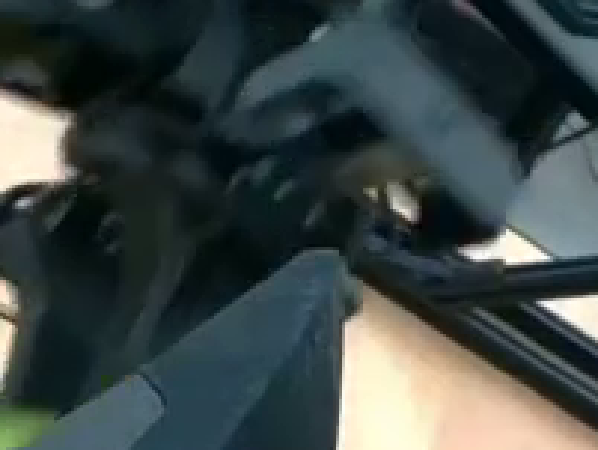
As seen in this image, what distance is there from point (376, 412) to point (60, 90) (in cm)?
38.1

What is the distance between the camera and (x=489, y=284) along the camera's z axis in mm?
659

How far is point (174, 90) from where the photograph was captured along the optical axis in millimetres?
247

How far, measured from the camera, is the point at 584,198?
288.4 centimetres

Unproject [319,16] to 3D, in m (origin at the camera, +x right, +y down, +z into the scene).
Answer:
(0.006, -0.059, 0.272)

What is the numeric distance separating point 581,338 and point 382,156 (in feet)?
1.855

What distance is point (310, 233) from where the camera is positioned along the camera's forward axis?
23.3 centimetres

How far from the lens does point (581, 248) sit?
265.0 cm

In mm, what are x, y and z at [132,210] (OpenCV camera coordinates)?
(-39, -4, 242)

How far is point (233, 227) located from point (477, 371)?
0.472 metres

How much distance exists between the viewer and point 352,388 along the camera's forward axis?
601mm

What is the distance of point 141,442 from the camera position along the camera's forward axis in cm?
6.8

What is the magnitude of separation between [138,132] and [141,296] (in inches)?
1.62

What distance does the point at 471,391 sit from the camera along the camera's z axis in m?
0.650

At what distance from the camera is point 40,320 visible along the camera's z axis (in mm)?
256

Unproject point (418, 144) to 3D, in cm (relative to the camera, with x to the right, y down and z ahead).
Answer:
(2.5, -1.7, 19.8)

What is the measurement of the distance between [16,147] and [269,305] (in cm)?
55.8
